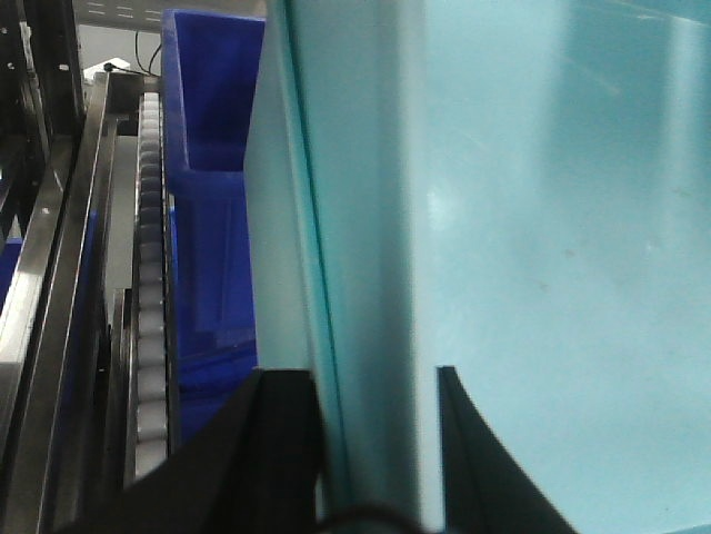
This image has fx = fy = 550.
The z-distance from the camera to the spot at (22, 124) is 0.670 meters.
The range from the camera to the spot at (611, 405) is 0.205 meters.
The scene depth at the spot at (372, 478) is 0.099 meters.
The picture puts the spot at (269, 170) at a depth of 0.169 meters.
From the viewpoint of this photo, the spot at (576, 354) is 0.201 meters away.
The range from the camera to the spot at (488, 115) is 0.208 meters.
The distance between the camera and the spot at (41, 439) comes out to 0.374 meters.
